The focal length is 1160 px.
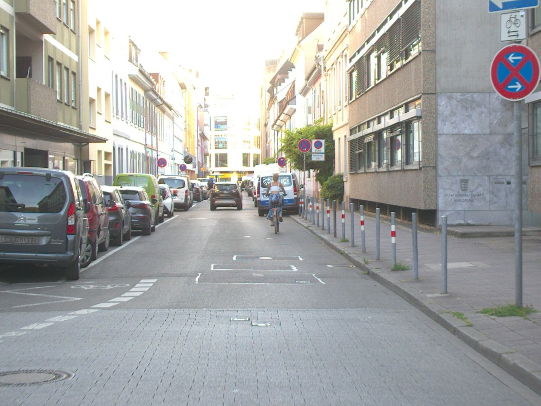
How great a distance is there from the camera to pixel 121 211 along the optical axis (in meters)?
28.2

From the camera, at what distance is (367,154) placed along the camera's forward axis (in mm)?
47921

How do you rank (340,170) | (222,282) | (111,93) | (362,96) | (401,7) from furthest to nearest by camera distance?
(340,170)
(111,93)
(362,96)
(401,7)
(222,282)

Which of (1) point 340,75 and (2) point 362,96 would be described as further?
(1) point 340,75

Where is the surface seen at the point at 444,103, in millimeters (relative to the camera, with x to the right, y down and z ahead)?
(4608, -2629, 30651)

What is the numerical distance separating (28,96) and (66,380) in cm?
2658

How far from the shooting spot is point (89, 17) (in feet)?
157

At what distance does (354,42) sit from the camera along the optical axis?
53553mm

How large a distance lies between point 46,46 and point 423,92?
552 inches

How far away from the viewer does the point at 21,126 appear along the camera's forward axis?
33495 millimetres

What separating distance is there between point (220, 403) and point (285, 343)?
3.22 m

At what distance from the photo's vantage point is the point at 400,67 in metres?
37.4

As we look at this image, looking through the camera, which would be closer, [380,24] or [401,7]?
[401,7]

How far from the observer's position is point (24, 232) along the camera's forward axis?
18085 mm

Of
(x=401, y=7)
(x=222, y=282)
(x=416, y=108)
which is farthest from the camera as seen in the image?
(x=401, y=7)

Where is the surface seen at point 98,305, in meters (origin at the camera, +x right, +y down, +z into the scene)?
(-2.17, 1.29, 14.62)

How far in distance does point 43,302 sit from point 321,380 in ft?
22.9

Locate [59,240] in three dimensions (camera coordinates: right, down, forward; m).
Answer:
(-3.32, 0.59, 18.20)

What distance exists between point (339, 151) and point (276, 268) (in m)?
40.0

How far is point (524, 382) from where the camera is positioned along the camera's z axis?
9.03m

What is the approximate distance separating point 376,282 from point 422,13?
15.4 m

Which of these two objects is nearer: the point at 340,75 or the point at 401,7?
the point at 401,7

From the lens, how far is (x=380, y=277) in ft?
63.1
